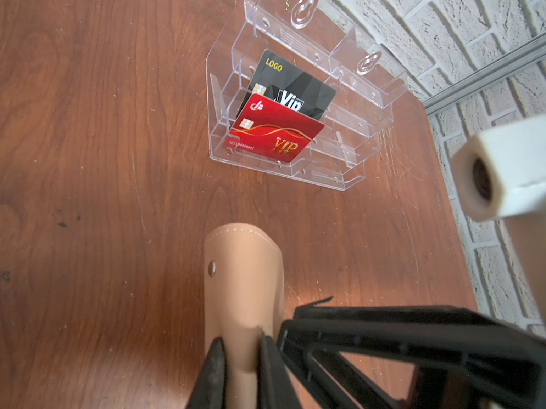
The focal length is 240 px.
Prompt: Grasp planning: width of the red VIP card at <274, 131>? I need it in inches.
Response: about 2.0 in

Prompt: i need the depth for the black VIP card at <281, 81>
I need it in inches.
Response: about 7.6 in

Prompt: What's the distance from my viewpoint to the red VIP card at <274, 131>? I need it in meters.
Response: about 0.216 m

